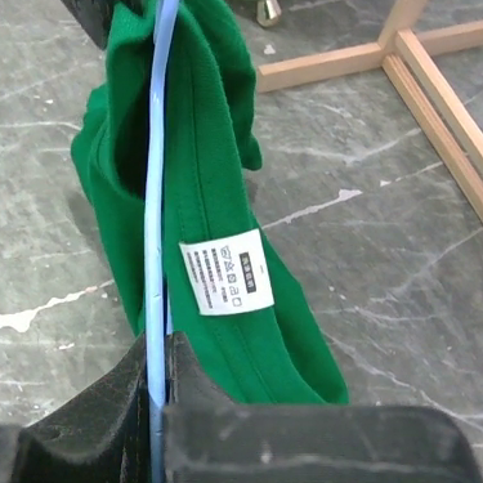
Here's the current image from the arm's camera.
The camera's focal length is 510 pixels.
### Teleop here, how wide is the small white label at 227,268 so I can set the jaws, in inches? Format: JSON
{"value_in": 1.2}

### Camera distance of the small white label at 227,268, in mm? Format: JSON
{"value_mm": 193}

